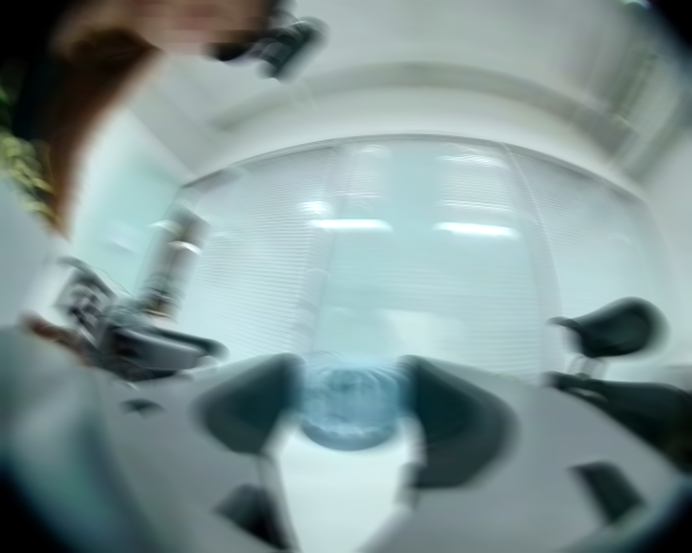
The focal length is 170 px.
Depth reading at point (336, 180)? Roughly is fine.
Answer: Around 94 cm
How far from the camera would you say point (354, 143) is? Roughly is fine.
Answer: Around 105 cm
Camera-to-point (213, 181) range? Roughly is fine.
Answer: Around 150 cm
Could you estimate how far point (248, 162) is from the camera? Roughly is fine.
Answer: Around 129 cm
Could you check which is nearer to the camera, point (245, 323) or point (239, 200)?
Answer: Point (245, 323)
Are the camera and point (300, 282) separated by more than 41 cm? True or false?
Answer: True
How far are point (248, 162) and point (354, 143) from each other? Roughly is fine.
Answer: Around 96 cm
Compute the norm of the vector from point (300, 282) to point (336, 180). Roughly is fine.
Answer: Around 62 cm
